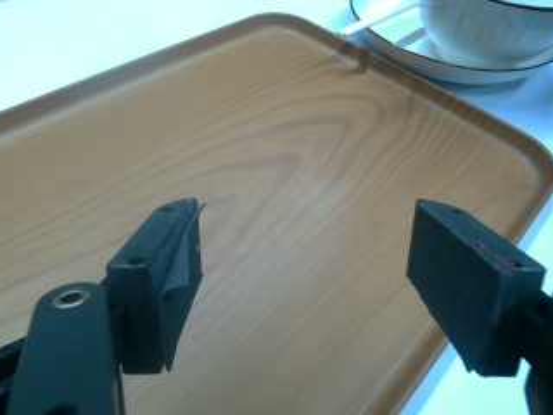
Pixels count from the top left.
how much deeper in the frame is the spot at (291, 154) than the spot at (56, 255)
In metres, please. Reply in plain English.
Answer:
0.055 m more distance.
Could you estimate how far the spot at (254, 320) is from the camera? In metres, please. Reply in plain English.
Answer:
Depth: 0.170 m.
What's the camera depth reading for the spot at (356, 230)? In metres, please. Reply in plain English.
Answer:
Close to 0.205 m.
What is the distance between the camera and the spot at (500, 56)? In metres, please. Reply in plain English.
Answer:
About 0.277 m.
